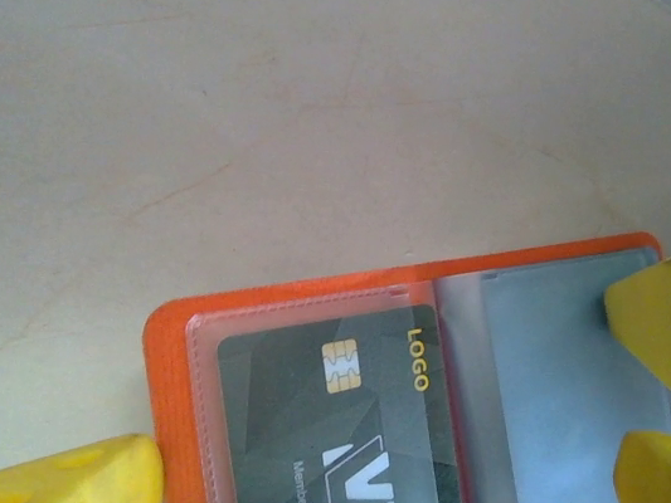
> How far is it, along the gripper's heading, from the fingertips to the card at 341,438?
approximately 0.013 metres
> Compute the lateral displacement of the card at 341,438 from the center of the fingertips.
left: 0.010 metres
